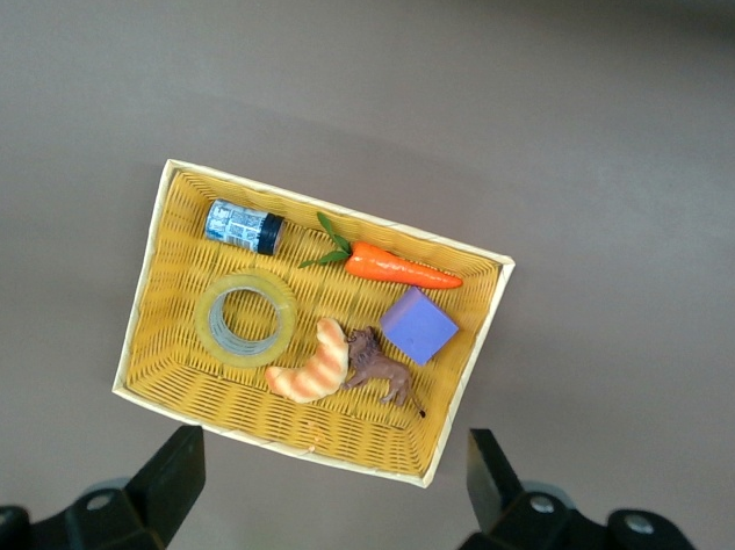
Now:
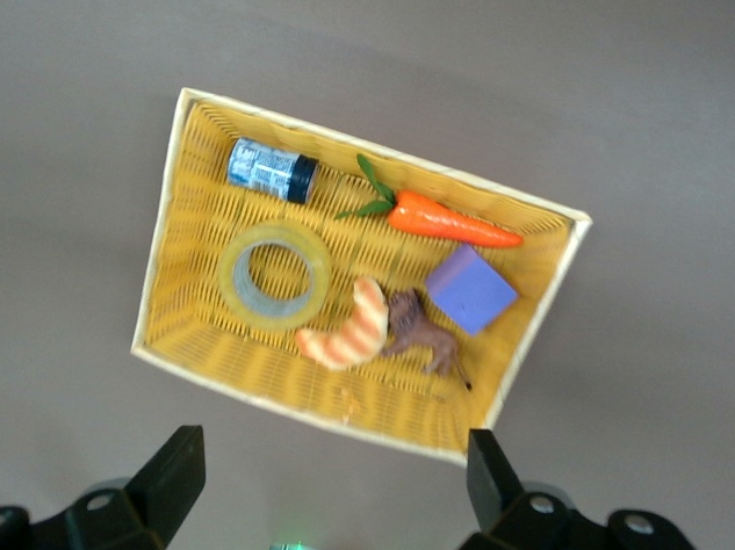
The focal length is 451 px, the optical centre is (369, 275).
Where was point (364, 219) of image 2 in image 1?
[325, 267]
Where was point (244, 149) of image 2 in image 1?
[220, 209]
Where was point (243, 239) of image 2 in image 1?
[218, 286]
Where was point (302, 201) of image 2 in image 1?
[270, 252]
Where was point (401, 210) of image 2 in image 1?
[356, 259]
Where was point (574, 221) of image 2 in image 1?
[501, 264]
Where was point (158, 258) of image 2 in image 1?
[140, 305]
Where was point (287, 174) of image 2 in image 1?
[257, 230]
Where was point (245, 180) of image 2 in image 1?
[220, 235]
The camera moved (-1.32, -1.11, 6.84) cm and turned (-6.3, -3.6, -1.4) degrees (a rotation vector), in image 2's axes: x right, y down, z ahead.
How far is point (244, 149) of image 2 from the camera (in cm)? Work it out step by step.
In image 1: (220, 209)
Lens distortion: small
Corrected for the turn = (220, 209) rotated by (6.3, 3.6, 1.4) degrees = (250, 156)
Disparity in y = 156 - 149 = 7 px, too small to triangulate
Estimated depth ~ 41.8 cm
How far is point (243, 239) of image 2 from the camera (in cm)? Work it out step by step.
In image 1: (218, 286)
Lens distortion: small
Corrected for the turn = (218, 286) rotated by (6.3, 3.6, 1.4) degrees = (249, 233)
Disparity in x = 249 - 243 = 6 px, too small to triangulate
Estimated depth ~ 43.9 cm
